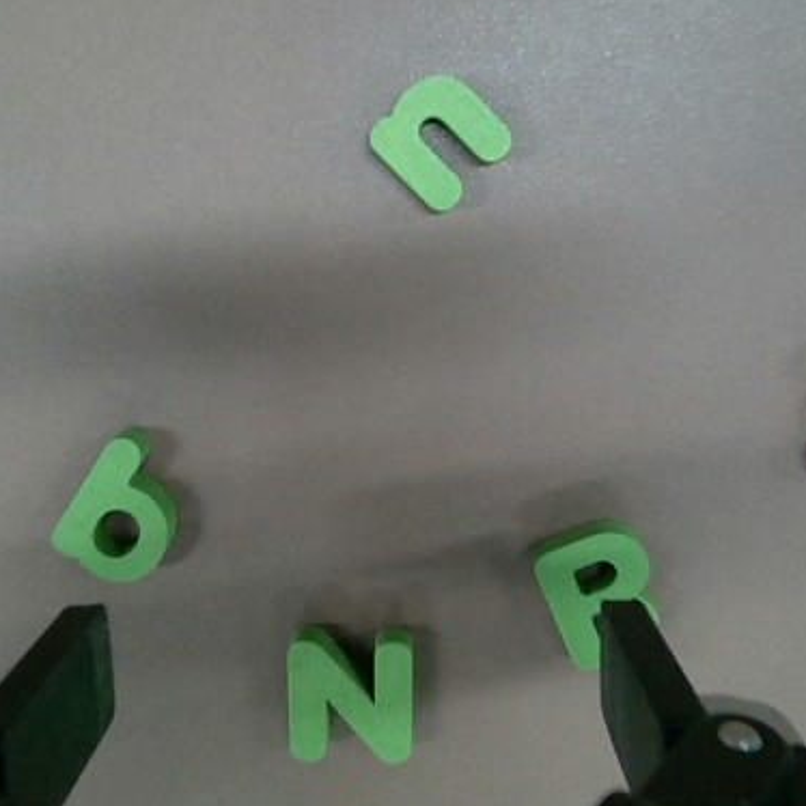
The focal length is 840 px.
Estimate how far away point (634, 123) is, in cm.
17.9
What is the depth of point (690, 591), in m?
0.195
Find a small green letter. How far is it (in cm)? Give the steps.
Location: (595, 563)
Opposite edges: (553, 611), (650, 569)
Apparent size = √((650 − 553)² + (611 − 569)²) = 106 px
Actual size ≈ 2.4 cm
Depth = focal length × actual size / apparent size = 840 × 2.4 / 106 = 19.0 cm
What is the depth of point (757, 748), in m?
0.101
